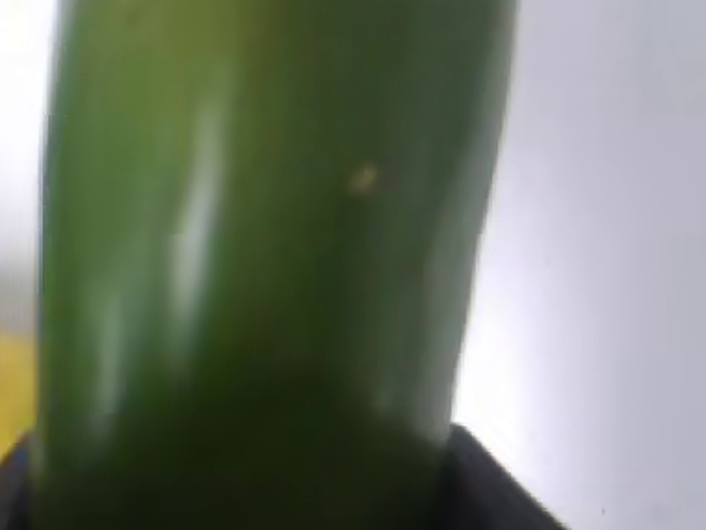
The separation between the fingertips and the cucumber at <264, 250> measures 5cm.
